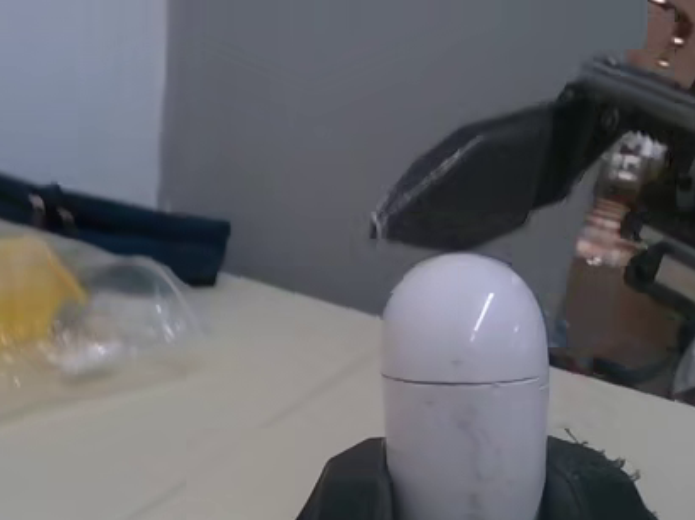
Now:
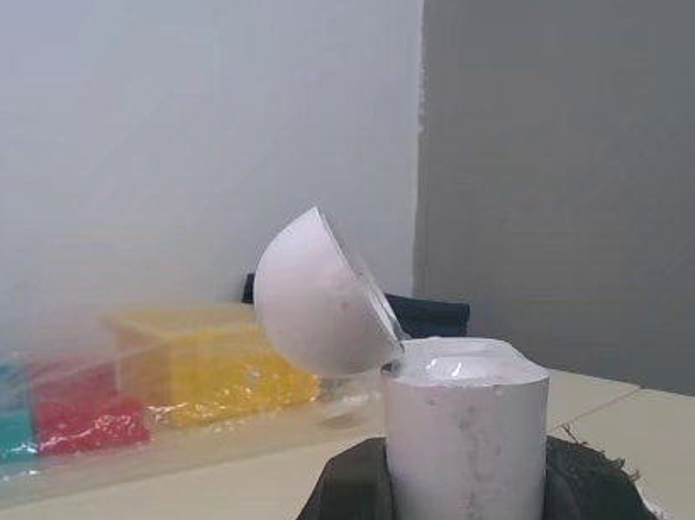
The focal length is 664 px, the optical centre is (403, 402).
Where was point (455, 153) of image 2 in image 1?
[207, 41]
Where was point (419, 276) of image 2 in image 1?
[166, 178]
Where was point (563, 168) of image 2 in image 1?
[331, 78]
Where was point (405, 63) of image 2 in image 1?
out of view
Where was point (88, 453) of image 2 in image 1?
out of view
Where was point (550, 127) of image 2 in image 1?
[317, 29]
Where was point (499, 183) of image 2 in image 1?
[259, 85]
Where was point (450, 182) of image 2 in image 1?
[201, 75]
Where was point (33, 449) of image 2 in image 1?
out of view
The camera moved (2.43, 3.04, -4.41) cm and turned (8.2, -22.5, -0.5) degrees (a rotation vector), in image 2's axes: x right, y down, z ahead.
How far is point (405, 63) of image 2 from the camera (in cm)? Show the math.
Match in image 1: out of view, so can't triangulate
Depth by eye ≈ 87.3 cm
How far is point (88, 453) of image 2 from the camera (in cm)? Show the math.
Match in image 1: out of view, so can't triangulate
Depth by eye ≈ 41.3 cm
